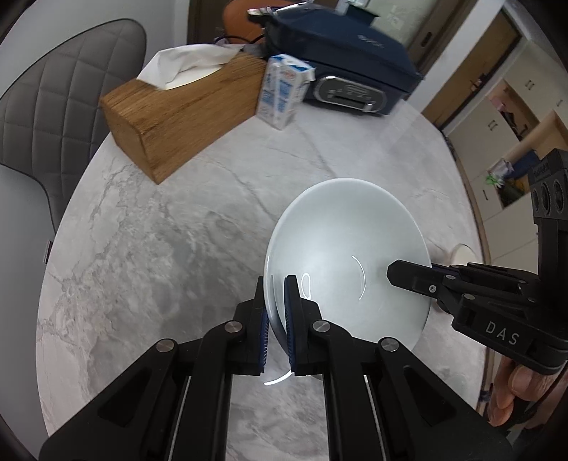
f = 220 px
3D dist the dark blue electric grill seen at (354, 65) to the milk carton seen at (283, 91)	15 cm
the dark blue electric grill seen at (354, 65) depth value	28 cm
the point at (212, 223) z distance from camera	24 cm
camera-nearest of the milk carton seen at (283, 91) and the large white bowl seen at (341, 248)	the large white bowl
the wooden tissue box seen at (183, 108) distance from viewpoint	19 cm
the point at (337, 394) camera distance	5 cm
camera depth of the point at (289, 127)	33 cm
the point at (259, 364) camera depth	7 cm
